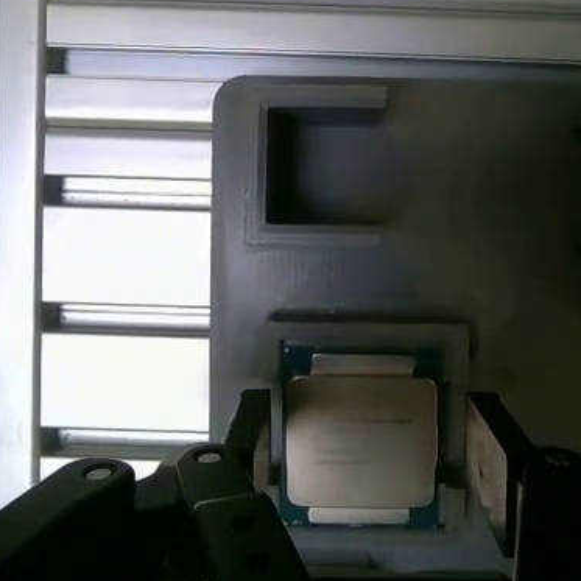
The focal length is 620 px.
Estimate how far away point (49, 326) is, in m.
0.193
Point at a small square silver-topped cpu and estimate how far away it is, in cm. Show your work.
Pixel: (360, 432)
Edges: (285, 442), (436, 442)
Apparent size = 436 - 285 = 151 px
Real size ≈ 4.2 cm
Depth = focal length * real size / apparent size = 620 * 4.2 / 151 = 17.2 cm
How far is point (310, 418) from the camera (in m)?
0.171
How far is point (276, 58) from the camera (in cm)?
18.9
